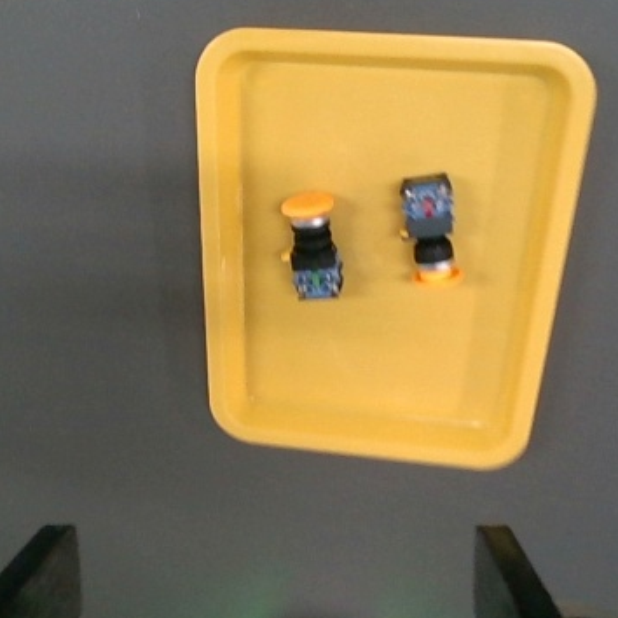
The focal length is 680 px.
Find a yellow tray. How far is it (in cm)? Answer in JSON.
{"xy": [376, 386], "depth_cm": 57.8}
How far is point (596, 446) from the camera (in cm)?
57.2
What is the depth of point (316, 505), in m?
0.644
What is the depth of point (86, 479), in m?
0.675
